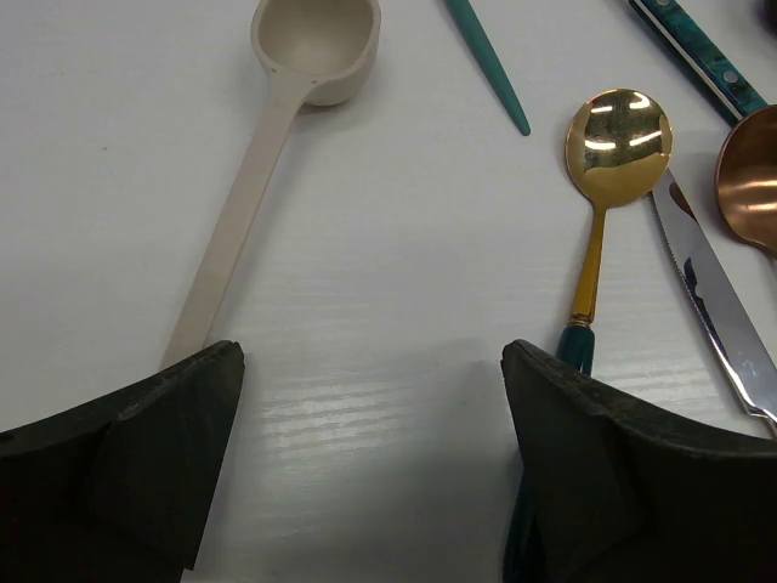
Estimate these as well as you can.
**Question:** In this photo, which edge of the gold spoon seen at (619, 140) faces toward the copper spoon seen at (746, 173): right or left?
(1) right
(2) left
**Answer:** (1) right

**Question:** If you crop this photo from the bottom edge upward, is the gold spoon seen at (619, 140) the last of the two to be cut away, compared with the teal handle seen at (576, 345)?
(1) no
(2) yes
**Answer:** (2) yes

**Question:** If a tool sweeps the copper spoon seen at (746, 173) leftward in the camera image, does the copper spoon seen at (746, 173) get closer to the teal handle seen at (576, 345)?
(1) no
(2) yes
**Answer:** (2) yes

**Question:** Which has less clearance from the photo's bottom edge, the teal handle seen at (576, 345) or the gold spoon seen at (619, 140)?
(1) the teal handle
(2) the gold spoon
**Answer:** (1) the teal handle

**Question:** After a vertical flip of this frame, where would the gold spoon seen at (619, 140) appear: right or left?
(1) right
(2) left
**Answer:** (1) right

